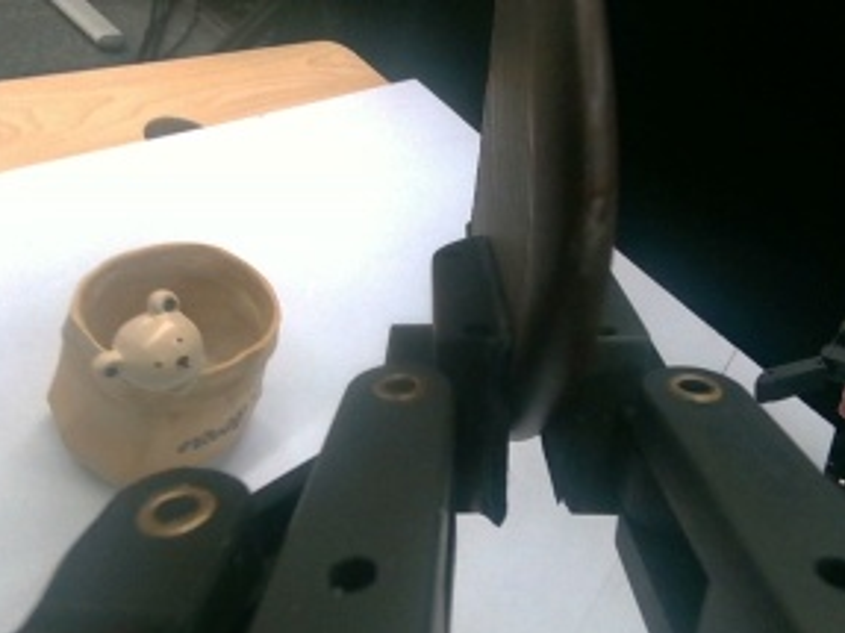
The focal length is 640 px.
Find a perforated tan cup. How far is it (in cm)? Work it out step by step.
Position in the image: (139, 428)
Edges: (64, 334), (258, 394)
Apparent size = sqrt((258 - 64)^2 + (394 - 334)^2) = 203 px
True size: about 7.6 cm
Depth = focal length * true size / apparent size = 640 * 7.6 / 203 = 24.0 cm
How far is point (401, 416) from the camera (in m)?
0.076
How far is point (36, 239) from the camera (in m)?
0.331
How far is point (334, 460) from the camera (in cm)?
6.8
